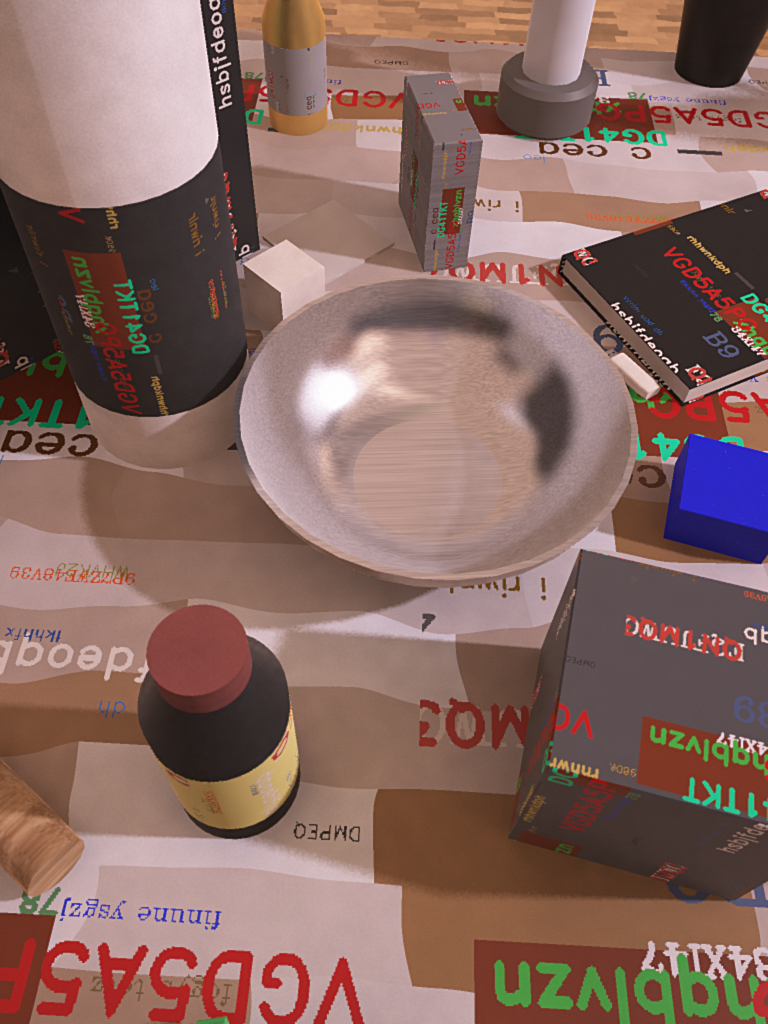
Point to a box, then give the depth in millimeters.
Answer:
[651, 728], 281 millimeters

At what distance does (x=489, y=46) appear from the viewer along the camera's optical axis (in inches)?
27.68

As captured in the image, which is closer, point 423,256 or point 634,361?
point 634,361

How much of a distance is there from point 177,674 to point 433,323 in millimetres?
271

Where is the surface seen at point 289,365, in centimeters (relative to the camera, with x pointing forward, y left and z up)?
(43.3, 4.8, 7.4)

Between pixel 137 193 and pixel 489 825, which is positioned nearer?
pixel 137 193

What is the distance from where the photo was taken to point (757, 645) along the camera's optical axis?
299 millimetres

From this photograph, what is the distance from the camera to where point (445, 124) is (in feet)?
1.568

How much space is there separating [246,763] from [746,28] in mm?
642

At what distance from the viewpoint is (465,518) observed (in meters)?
0.425

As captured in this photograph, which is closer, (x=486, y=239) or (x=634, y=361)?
(x=634, y=361)

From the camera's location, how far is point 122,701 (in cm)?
36.9

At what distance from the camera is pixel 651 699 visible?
28.7 cm

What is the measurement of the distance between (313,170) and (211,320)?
0.263 m

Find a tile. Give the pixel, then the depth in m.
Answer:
[332,239], 0.550 m

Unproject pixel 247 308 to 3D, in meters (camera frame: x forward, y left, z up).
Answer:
(0.514, 0.082, 0.122)

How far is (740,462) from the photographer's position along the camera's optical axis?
0.422 m

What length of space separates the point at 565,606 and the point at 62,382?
0.307m

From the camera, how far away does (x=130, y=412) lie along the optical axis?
1.338 ft
